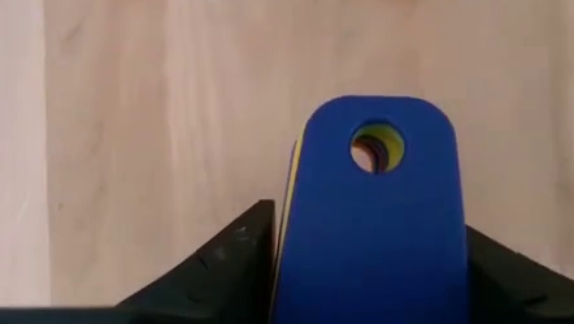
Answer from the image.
Depth estimate for the blue handle at (368, 251), please. Report lengths in millimeters. Digits only.
70
How far off is pixel (170, 241) from whoever took this picture, in millimeters? Digits only.
154
Calculate the distance from the blue handle at (368, 251) to pixel (505, 5). Report lengths in millimeters. Digits only.
114
Next, the distance between pixel (392, 233) and pixel (412, 73). Report lengths in millimeters. Digits only.
87
